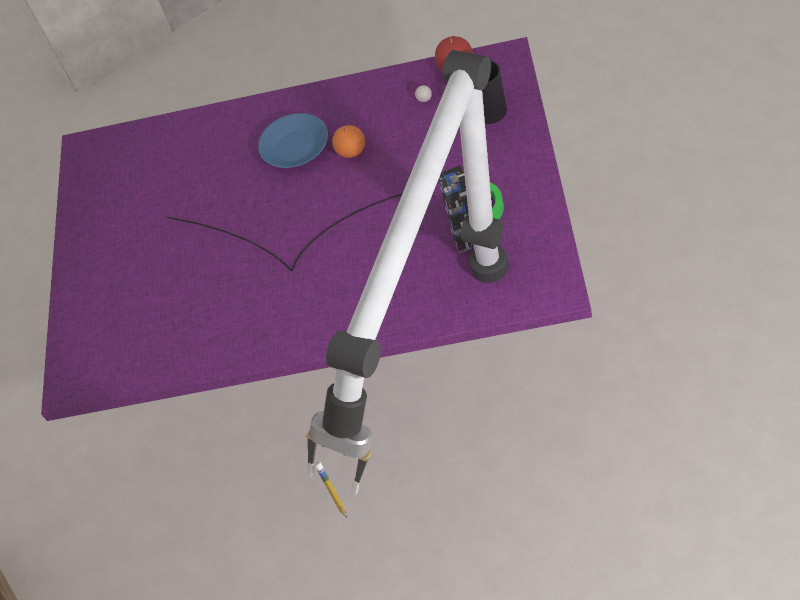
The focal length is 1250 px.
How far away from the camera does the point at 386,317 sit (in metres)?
2.23

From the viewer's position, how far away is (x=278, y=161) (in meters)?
2.48

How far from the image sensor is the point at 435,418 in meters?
2.96

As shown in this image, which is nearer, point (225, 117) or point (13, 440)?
point (225, 117)

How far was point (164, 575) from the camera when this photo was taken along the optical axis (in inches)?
112.70

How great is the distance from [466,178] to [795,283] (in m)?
1.26

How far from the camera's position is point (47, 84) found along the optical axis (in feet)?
12.77

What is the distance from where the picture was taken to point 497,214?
7.525 feet

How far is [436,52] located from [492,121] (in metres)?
0.19

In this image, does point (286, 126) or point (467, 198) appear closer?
point (467, 198)

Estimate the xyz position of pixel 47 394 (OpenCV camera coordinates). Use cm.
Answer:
(-64.0, 17.2, 227.3)

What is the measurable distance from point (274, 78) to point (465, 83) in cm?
192.7

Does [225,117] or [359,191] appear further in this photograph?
[225,117]

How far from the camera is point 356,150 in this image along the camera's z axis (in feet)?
7.97

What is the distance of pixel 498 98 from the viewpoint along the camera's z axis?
7.867ft

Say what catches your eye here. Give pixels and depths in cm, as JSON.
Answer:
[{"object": "box", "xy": [455, 203], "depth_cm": 216.8}]

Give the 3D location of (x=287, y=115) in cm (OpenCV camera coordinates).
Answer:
(-22.7, -37.3, 252.9)

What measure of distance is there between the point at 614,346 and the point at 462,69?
4.127ft
